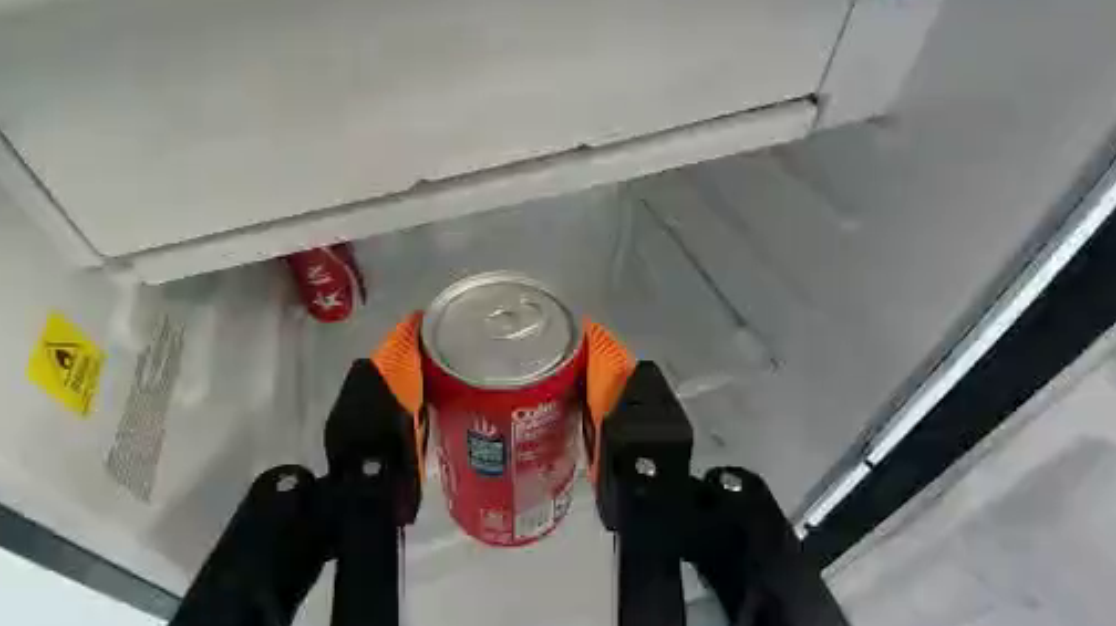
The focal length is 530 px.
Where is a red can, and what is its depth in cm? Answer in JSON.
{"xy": [501, 343], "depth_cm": 15.8}
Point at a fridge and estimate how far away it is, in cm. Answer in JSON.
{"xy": [798, 74], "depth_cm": 24.9}
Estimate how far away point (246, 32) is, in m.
0.160
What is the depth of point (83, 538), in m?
0.195
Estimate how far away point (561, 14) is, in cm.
19.0
